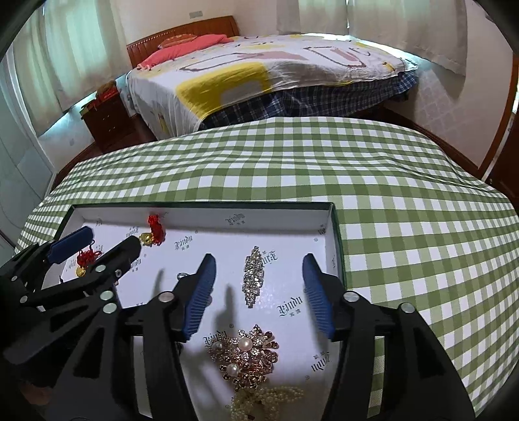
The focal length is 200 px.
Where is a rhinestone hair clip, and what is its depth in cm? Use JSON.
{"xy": [253, 278], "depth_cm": 14.8}
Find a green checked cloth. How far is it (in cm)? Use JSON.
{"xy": [429, 237], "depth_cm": 14.4}
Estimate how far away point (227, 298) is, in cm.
14.0
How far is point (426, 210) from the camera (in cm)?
16.1
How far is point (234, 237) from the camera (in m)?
0.17
